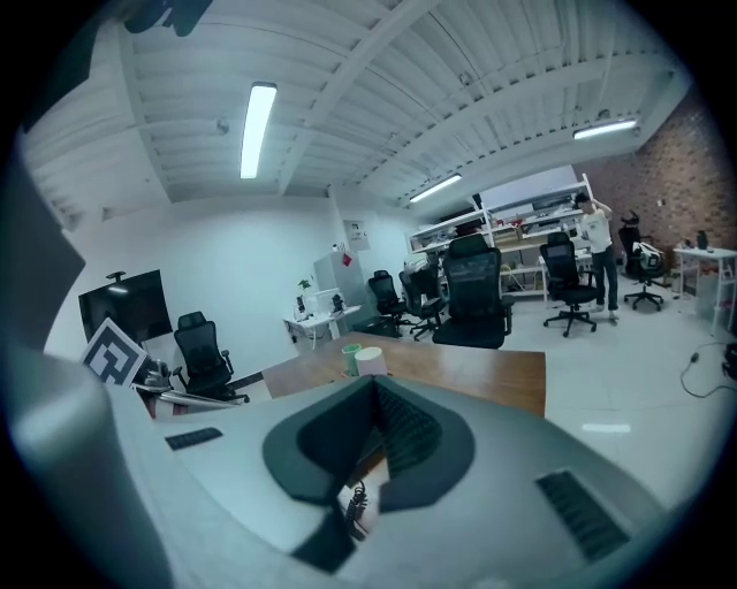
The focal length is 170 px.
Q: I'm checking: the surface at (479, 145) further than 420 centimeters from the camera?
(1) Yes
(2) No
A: 2
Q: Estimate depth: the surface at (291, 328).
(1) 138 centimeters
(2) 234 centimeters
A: 2
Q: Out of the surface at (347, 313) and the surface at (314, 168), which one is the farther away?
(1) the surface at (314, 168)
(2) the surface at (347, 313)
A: 1
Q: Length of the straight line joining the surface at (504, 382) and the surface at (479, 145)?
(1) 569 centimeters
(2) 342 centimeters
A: 2
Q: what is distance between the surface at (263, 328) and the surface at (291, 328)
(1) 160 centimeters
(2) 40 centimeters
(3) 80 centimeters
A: 2
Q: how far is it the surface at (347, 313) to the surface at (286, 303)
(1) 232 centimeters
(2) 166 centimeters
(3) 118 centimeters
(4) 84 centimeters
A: 3
